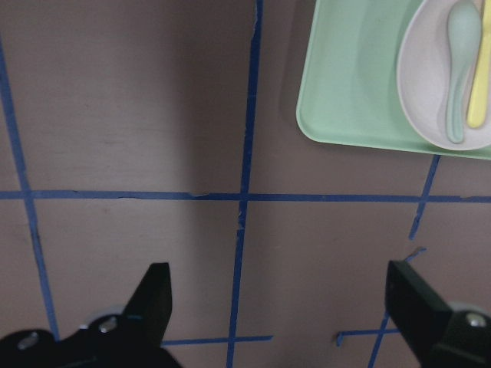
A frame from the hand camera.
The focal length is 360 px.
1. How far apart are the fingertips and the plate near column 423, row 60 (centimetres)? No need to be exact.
34 centimetres
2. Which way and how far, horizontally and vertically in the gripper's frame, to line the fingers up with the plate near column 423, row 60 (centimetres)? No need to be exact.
right 17 centimetres and up 12 centimetres
